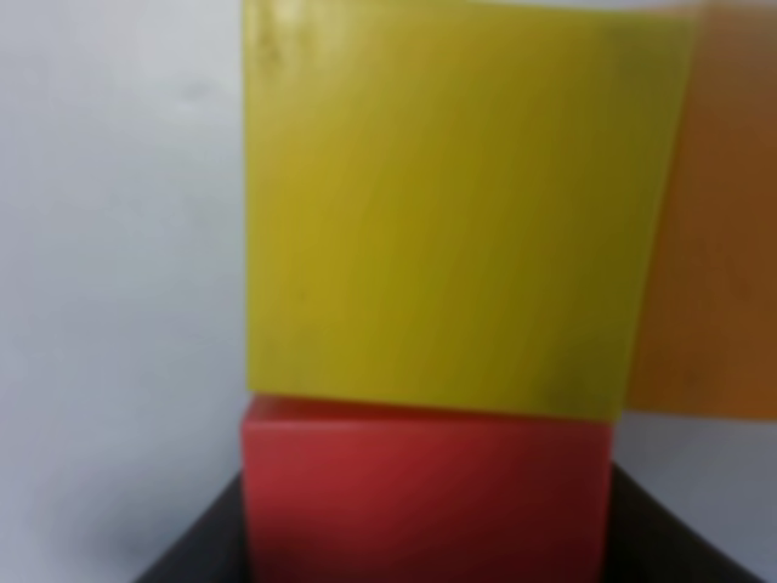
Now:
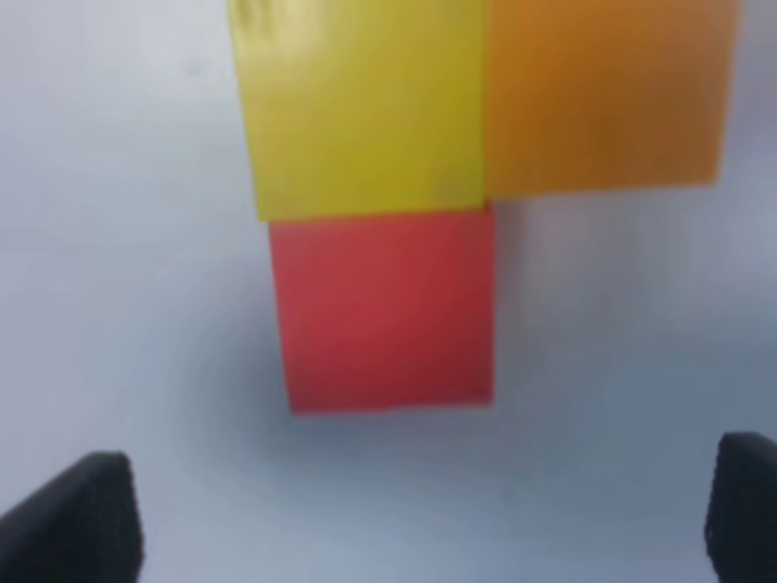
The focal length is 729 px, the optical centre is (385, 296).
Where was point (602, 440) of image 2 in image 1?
out of view
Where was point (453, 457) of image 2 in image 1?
out of view
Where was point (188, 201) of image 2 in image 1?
[187, 292]
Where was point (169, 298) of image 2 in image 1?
[137, 416]
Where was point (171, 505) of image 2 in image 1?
out of view
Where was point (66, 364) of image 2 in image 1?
out of view
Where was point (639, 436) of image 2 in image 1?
out of view
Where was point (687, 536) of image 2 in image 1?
out of view
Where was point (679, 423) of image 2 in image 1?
out of view
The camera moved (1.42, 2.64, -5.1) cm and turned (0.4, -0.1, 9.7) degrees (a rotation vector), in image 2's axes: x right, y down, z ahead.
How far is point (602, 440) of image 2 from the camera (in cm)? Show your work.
Same point in image 1: out of view, so can't triangulate
Depth ≈ 18.7 cm
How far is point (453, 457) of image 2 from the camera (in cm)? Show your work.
Same point in image 1: out of view, so can't triangulate
Depth ≈ 18.8 cm
